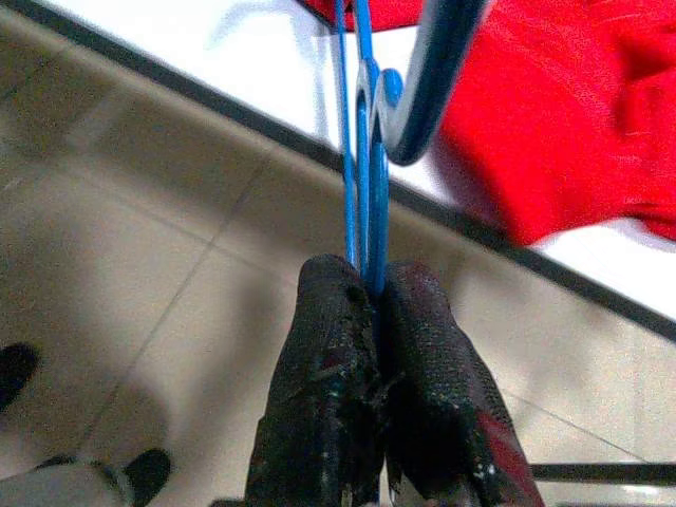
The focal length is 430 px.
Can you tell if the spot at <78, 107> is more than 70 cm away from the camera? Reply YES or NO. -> YES
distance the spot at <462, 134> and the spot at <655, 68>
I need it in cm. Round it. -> 8 cm
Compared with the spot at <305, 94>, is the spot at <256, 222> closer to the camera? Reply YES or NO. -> NO
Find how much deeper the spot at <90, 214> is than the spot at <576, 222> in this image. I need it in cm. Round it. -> 70 cm
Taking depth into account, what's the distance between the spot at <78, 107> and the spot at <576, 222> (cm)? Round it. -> 108 cm
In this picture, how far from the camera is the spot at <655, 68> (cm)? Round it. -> 18 cm
